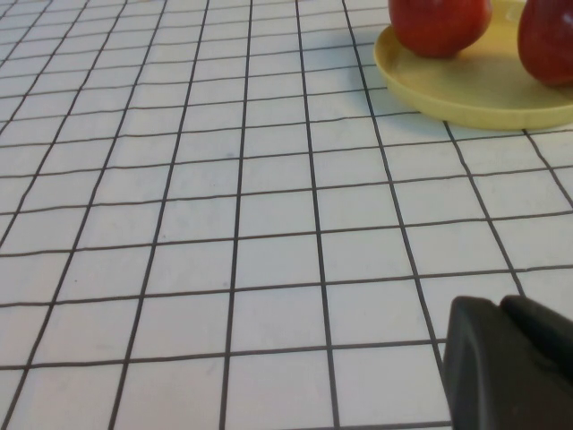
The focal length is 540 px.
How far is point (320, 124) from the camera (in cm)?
39.7
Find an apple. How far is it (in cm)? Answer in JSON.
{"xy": [434, 29], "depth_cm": 40.0}
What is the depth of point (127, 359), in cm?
26.3
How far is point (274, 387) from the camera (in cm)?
24.3
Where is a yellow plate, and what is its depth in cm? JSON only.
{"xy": [482, 89], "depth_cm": 40.3}
